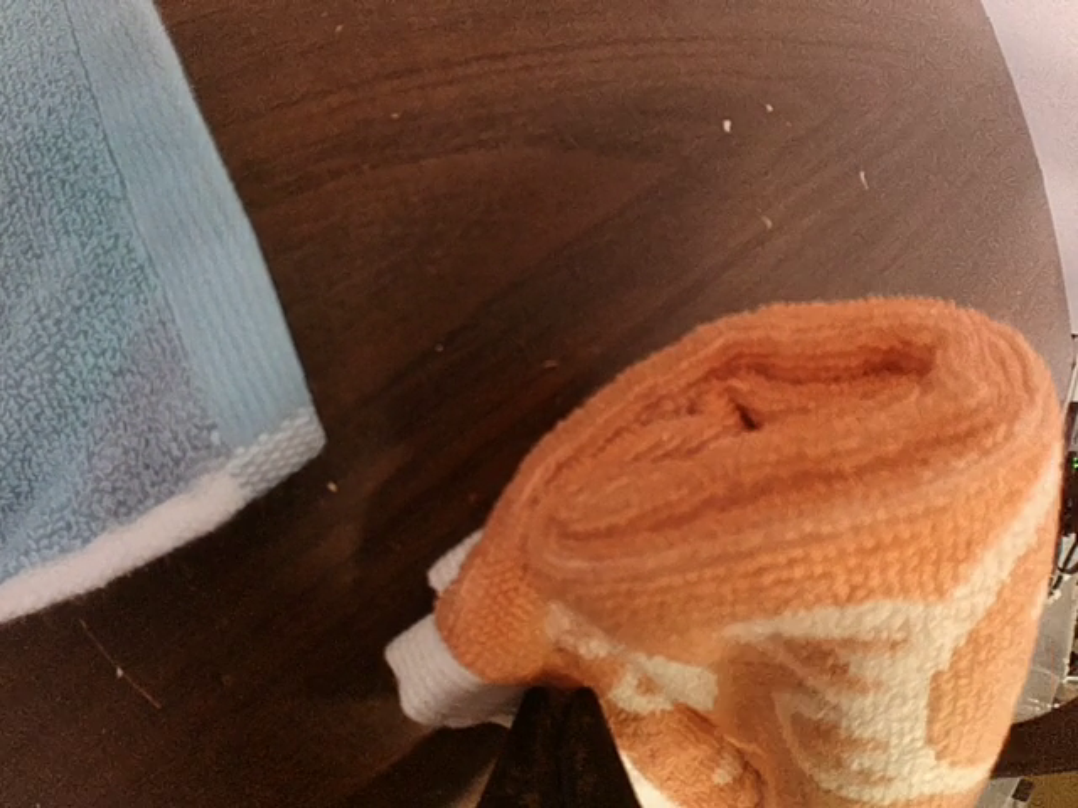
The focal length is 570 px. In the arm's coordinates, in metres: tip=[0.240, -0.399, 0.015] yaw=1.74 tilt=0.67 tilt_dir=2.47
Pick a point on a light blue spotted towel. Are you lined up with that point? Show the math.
Light blue spotted towel: pixel (155, 399)
Where the gripper would land if lowered vertically: (539, 698)
Error right in the image ≈ -0.062 m
Error up in the image ≈ 0.055 m
Image right, in the arm's axes = (cos(yaw), sin(yaw)) = (cos(1.74), sin(1.74)) = (-0.168, 0.986)
Image up, in the arm's axes = (-sin(yaw), cos(yaw)) = (-0.986, -0.168)
Move = error right × image right + error up × image up = -0.062 × (-0.168, 0.986) + 0.055 × (-0.986, -0.168) = (-0.044, -0.070) m
Target = tip + move = (0.240, -0.399) + (-0.044, -0.070) = (0.196, -0.469) m
Length of the move = √((-0.044)² + (-0.070)²) = 0.083 m
Lined up (within 0.02 m)? 0.083 ≥ 0.02, so no
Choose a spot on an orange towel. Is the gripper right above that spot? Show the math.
Orange towel: pixel (780, 542)
Where the gripper would land if lowered vertically: (539, 698)
Error right in the image ≈ -0.001 m
Error up in the image ≈ 0.040 m
Image right, in the arm's axes = (cos(yaw), sin(yaw)) = (cos(1.74), sin(1.74)) = (-0.168, 0.986)
Image up, in the arm's axes = (-sin(yaw), cos(yaw)) = (-0.986, -0.168)
Move = error right × image right + error up × image up = -0.001 × (-0.168, 0.986) + 0.040 × (-0.986, -0.168) = (-0.039, -0.008) m
Target = tip + move = (0.240, -0.399) + (-0.039, -0.008) = (0.201, -0.407) m
Length of the move = √((-0.039)² + (-0.008)²) = 0.040 m
Lined up (within 0.02 m)? 0.040 ≥ 0.02, so no
